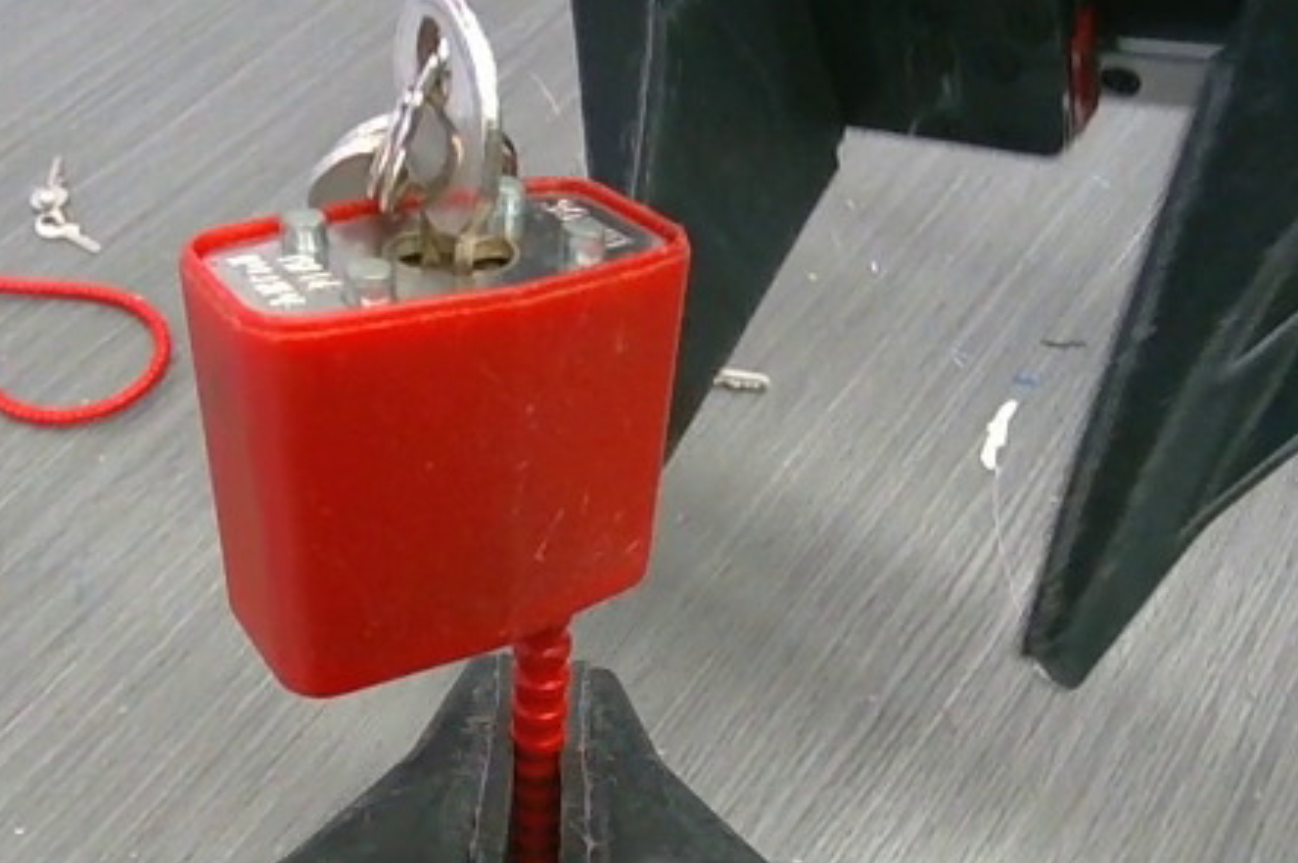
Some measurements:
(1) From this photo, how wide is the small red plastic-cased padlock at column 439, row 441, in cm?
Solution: 3.3 centimeters
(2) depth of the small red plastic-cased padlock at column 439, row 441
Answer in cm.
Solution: 7.6 centimeters
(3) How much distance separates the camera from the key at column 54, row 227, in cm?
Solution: 45.3 centimeters
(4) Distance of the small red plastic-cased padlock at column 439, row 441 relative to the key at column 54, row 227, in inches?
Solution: 17.3 inches
